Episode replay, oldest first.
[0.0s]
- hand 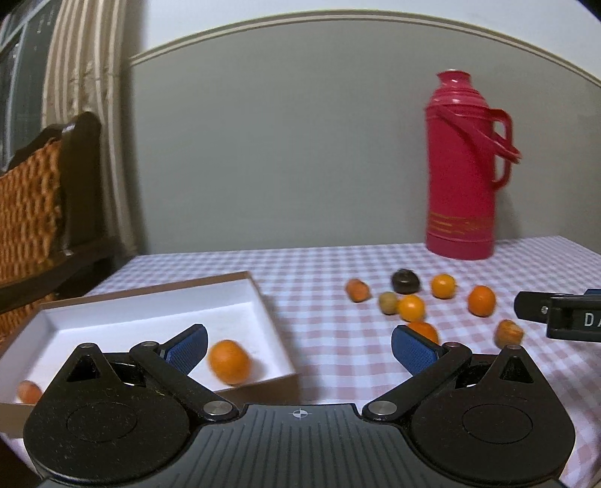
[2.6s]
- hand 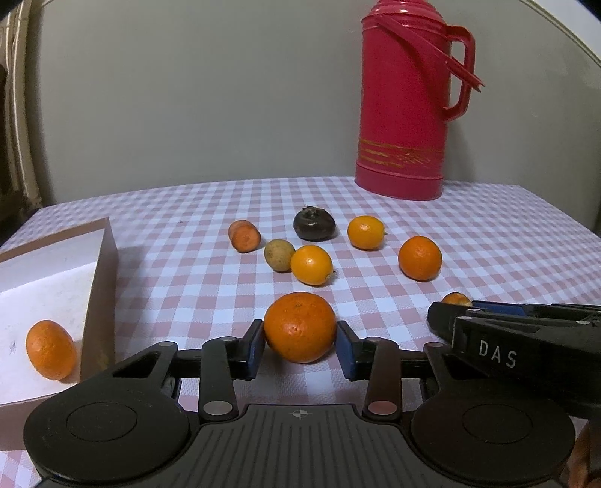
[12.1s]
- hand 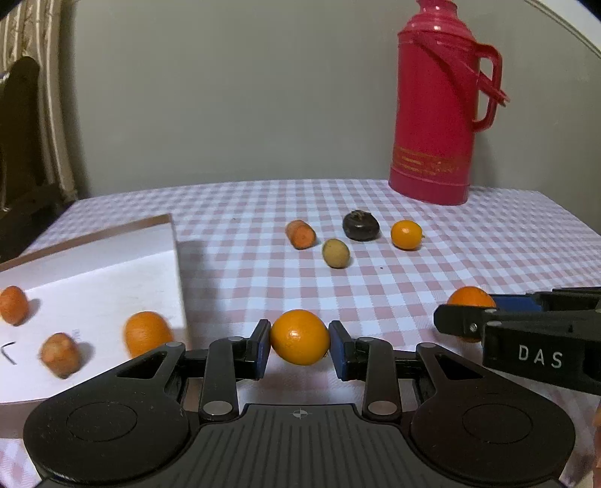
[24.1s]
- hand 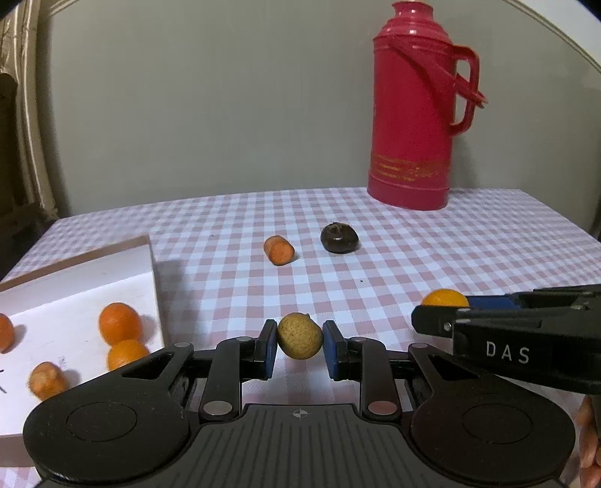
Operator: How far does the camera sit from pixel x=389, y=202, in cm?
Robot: 44.5
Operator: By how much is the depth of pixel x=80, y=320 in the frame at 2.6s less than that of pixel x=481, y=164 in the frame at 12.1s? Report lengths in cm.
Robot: 34.3
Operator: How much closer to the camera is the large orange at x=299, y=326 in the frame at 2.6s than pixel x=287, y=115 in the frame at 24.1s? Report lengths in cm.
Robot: 33.0
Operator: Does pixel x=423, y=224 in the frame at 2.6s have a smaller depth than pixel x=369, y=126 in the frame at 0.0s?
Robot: yes
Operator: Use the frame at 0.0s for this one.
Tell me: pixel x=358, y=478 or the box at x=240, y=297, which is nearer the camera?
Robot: pixel x=358, y=478
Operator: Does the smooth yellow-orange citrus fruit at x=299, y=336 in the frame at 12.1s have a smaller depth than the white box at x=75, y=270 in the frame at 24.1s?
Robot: yes
